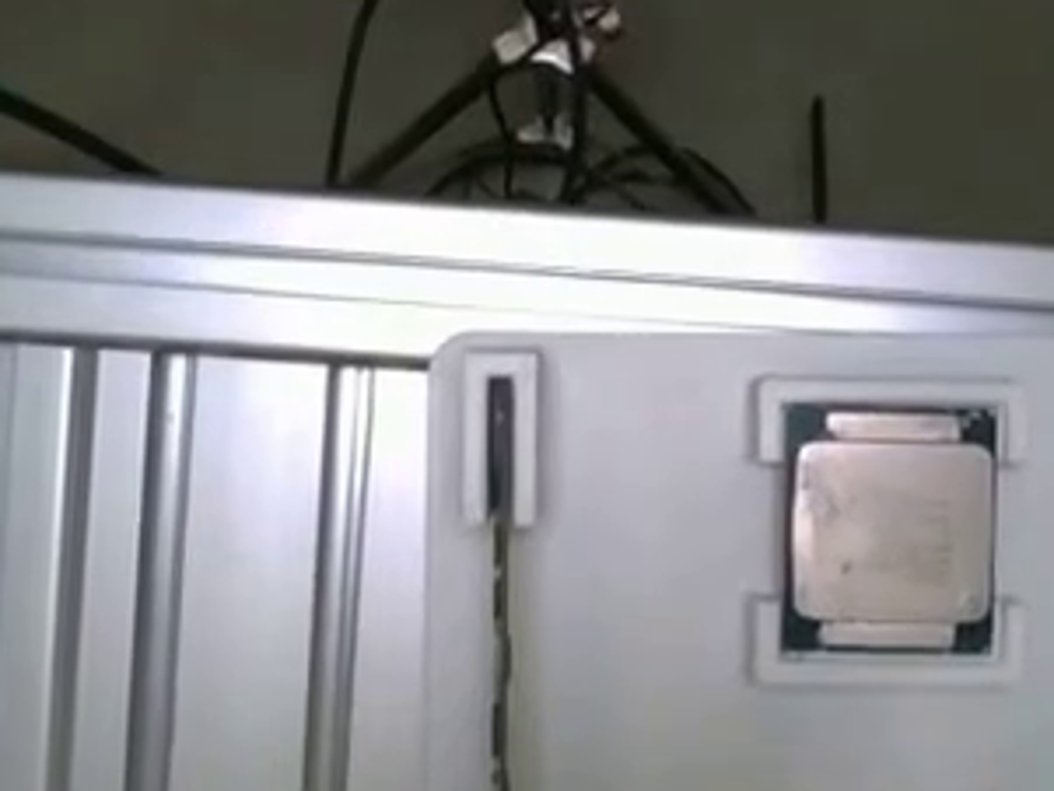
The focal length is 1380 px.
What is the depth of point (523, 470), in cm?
27.9
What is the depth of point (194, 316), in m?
0.307
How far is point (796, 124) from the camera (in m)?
1.173
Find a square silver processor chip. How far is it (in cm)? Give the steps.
Position in the image: (887, 512)
Opposite edges: (892, 418), (892, 642)
Apparent size = 642 - 418 = 224 px
Actual size ~ 4.7 cm
Distance = focal length * actual size / apparent size = 1380 * 4.7 / 224 = 29.0 cm
